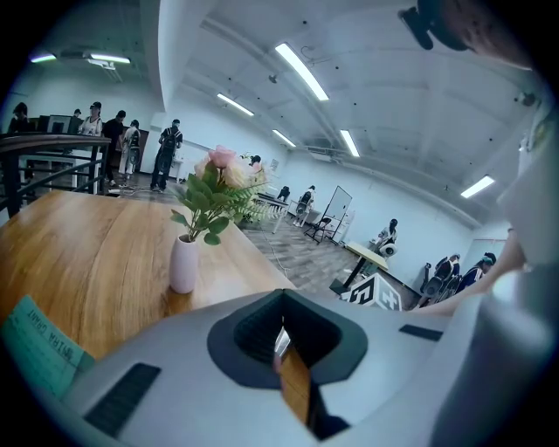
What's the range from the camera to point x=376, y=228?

3.61 meters

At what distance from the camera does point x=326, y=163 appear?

5.03 meters

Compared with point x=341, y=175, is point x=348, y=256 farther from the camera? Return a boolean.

false

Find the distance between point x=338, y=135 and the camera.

3.59 meters

